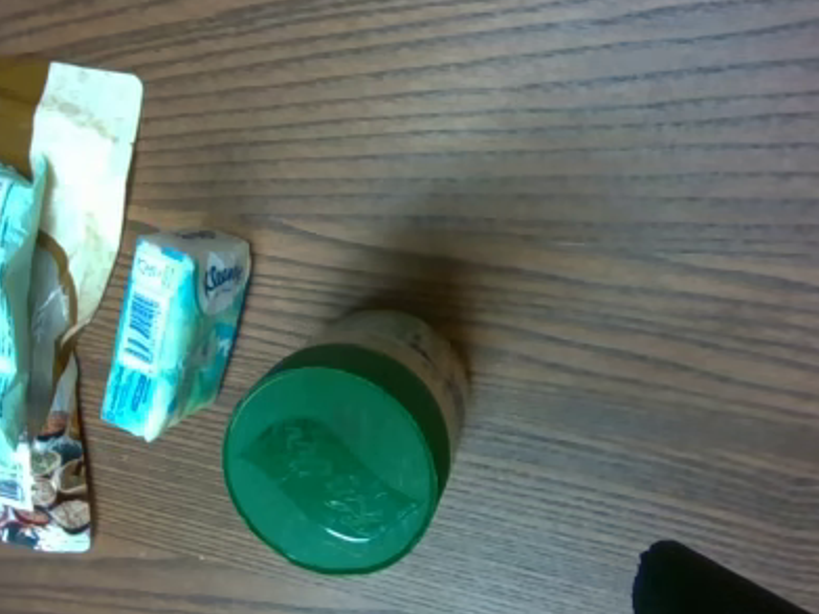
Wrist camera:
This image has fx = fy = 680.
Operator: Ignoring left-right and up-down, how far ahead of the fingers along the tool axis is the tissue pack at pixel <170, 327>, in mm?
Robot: 145 millimetres
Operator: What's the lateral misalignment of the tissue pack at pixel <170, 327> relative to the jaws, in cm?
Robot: left by 5.0 centimetres
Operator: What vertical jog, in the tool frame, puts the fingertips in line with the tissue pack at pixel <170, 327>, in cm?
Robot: down by 3.0 centimetres
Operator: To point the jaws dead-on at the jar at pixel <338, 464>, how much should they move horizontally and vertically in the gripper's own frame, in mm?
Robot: right by 8 millimetres and down by 46 millimetres
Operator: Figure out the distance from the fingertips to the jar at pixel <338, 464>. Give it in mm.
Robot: 100 millimetres
